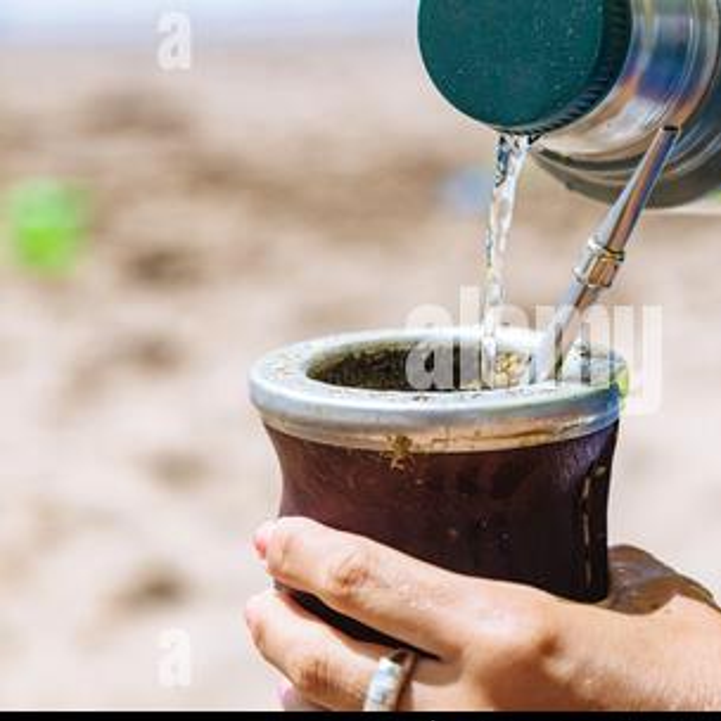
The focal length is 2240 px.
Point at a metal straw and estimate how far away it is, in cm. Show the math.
Position in the image: (601, 259)
Opposite edges: (537, 380), (672, 126)
Size in pixels = sqrt((672 - 537)^2 + (380 - 126)^2) = 288 px
Physical size ≈ 7.3 cm
Distance = focal length * physical size / size in pixels = 2240 * 7.3 / 288 = 56.8 cm
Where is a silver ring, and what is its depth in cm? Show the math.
Position in the image: (390, 681)
Opposite edges: (373, 710), (409, 651)
Size in pixels = sqrt((409 - 373)^2 + (710 - 651)^2) = 69 px
Physical size ≈ 1.7 cm
Distance = focal length * physical size / size in pixels = 2240 * 1.7 / 69 = 55.2 cm
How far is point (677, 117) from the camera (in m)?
0.568
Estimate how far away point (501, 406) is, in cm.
53.7
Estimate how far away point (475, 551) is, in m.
0.555
